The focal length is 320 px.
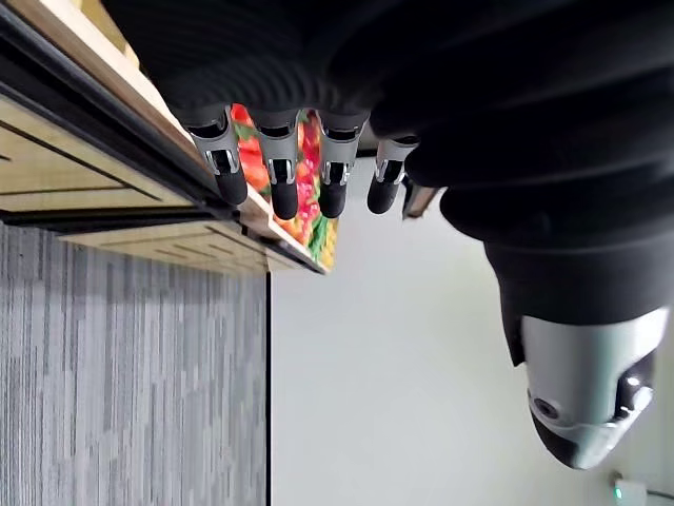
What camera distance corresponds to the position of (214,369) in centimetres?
155.6

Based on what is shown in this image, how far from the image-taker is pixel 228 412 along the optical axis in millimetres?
1689

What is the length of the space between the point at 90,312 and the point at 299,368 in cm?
172.3

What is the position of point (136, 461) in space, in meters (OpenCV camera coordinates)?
(-0.698, 0.663, 1.071)

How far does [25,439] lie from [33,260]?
1.382ft

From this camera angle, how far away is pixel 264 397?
2229 millimetres

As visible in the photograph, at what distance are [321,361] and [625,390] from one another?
245.8cm

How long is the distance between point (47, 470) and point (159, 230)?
67.7cm

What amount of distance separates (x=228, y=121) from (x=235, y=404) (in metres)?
1.946

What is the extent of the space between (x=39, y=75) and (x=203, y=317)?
1.381 metres

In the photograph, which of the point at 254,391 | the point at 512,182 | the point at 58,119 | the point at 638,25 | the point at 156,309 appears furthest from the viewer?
the point at 254,391

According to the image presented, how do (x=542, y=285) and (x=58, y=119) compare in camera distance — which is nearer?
(x=542, y=285)

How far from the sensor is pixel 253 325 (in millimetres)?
2013

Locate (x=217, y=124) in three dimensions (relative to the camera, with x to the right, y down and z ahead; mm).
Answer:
(-42, -46, 106)

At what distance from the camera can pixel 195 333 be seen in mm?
1402

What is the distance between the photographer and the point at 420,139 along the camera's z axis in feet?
0.234

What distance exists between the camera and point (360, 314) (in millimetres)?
2445

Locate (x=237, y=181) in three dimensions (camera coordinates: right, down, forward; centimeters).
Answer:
(-5.1, -3.9, 15.3)

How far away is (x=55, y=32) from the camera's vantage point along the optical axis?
0.627ft

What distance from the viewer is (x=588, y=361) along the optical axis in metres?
0.090

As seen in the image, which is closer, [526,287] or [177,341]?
[526,287]

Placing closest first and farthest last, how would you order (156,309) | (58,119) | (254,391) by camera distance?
(58,119), (156,309), (254,391)
